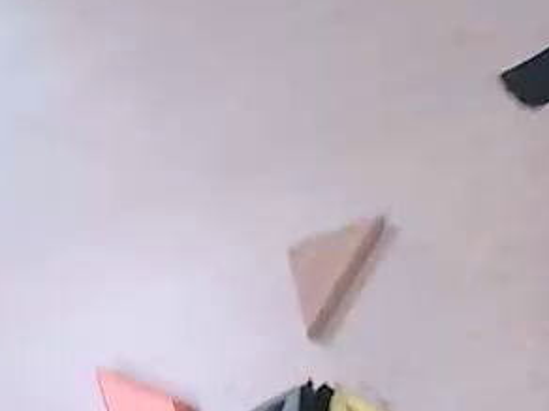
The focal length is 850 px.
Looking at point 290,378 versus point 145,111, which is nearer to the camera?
point 290,378

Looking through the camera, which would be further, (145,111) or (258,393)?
(145,111)

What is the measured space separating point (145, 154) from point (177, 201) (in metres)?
0.026

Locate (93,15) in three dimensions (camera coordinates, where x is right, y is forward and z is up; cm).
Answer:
(-7.4, 37.2, 7.8)

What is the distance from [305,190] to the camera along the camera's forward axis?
304mm

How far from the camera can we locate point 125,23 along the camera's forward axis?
0.364 meters

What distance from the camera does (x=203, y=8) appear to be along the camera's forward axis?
0.353m

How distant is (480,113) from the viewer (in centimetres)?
29.1

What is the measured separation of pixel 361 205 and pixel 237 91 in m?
0.072

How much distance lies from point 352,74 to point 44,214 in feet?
0.427

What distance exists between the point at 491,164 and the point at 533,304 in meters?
0.051

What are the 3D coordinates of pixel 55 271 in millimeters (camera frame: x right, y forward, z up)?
(-82, 329, -25)

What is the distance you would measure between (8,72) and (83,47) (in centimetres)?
3.5

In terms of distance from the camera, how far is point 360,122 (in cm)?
30.7

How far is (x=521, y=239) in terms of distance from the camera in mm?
269

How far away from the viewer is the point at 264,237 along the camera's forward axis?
30.3 cm

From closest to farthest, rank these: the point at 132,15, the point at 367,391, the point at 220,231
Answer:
the point at 367,391 → the point at 220,231 → the point at 132,15

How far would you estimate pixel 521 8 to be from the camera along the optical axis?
300 mm

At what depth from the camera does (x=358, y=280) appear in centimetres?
28.4

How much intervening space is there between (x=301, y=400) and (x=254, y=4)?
9.56 inches

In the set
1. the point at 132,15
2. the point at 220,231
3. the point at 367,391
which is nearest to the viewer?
the point at 367,391

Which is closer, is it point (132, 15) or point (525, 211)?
point (525, 211)

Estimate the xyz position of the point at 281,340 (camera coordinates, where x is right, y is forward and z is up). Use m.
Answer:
(0.002, 0.286, -0.045)
